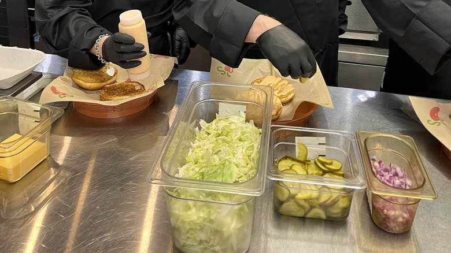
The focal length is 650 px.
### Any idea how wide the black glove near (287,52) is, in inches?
around 3.3 in

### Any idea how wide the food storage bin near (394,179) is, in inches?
around 4.6 in

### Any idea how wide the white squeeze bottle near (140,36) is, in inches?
around 2.7 in

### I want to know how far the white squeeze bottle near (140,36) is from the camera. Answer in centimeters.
around 157.5 cm

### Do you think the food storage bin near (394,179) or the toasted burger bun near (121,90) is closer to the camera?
the food storage bin

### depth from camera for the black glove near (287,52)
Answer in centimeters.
around 141.6 cm

